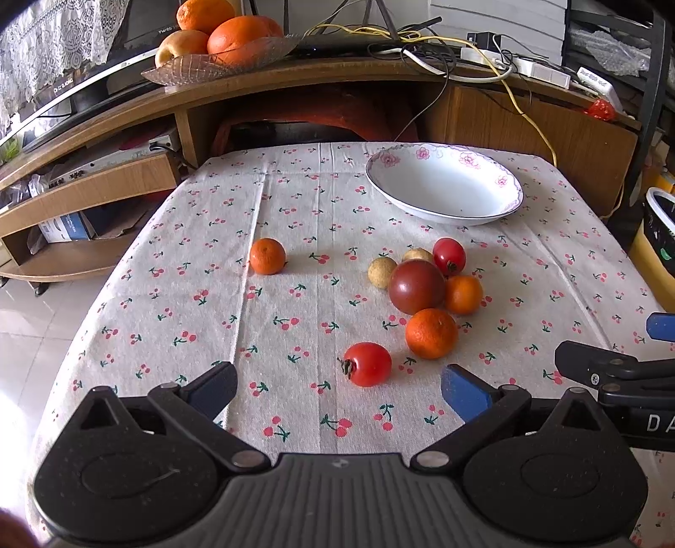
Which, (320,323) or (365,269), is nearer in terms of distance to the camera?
(320,323)

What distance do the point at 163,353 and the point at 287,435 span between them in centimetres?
11.4

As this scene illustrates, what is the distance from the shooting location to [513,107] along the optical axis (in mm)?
370

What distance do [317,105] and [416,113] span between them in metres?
0.243

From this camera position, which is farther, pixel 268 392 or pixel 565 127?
pixel 565 127

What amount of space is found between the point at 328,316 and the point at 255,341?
0.057 meters

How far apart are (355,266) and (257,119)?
1.103ft

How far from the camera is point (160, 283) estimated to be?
0.255 metres

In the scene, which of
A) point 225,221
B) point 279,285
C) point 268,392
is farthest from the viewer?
point 225,221

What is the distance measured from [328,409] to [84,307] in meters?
0.627

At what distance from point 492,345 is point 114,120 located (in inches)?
20.60

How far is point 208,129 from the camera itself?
1.386 feet

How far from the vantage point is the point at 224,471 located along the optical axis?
0.181 ft

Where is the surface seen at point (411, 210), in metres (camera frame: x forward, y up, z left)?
(0.283, 0.076, -0.068)

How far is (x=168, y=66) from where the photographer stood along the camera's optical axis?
270 mm

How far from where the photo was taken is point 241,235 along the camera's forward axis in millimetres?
301

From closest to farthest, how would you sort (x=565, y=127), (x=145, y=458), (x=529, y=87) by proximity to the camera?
(x=145, y=458) → (x=529, y=87) → (x=565, y=127)

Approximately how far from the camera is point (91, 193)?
38.3 centimetres

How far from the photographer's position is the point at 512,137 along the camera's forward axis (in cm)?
41.1

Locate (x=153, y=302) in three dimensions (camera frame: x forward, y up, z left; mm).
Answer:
(240, -9, 162)

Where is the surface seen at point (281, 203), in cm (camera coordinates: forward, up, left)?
(34.2, 10.0, 6.5)

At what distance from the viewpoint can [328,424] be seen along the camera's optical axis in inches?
6.91
